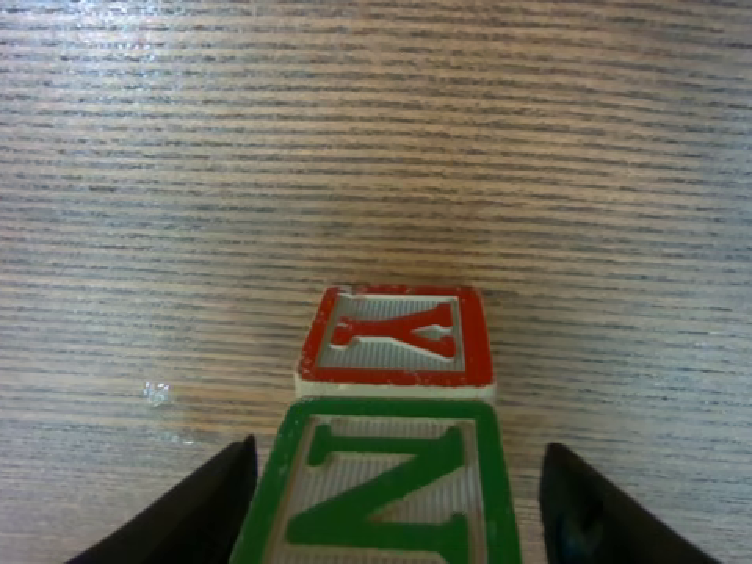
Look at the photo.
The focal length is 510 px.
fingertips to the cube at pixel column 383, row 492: 1.4 inches.
